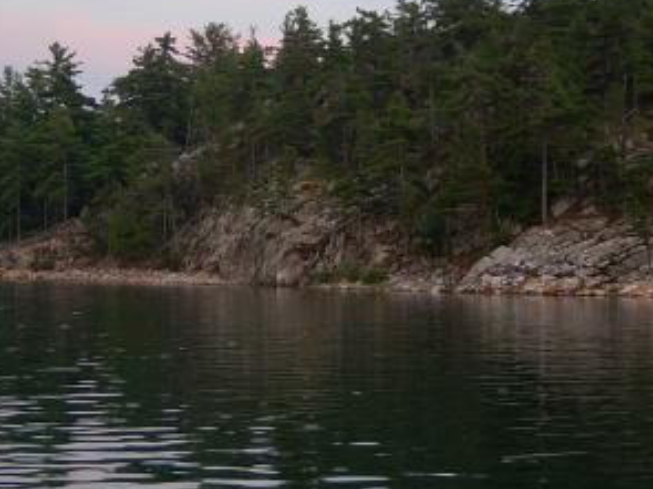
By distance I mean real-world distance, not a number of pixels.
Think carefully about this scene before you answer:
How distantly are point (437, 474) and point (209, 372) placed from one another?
2118 cm

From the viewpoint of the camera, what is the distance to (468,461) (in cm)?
2929

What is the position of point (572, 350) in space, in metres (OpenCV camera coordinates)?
(10.23, 4.43, 57.87)

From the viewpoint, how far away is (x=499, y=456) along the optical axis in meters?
29.9

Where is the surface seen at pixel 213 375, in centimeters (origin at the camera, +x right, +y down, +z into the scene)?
(-393, 454, 4707)

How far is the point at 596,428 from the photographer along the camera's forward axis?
34.5 metres

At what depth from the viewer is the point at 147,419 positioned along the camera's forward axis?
35715 mm

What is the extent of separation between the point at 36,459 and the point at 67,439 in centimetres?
294

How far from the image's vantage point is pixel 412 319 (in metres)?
80.2

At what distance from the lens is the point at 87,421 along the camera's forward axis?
116 feet

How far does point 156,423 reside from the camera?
1373 inches

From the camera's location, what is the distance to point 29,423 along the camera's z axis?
34926mm

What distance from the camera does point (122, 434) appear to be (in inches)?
1293

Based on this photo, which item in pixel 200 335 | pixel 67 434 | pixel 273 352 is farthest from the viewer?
pixel 200 335

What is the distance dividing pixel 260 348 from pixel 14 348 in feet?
35.8

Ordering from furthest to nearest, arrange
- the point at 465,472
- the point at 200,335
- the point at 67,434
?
the point at 200,335 > the point at 67,434 > the point at 465,472

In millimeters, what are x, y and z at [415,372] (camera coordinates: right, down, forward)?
(3079, 4499, 48134)

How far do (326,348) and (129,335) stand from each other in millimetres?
12399

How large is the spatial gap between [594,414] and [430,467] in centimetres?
994

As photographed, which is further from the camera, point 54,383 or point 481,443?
point 54,383

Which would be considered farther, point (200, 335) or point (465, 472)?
point (200, 335)

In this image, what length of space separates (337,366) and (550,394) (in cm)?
1112

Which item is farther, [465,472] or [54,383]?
[54,383]
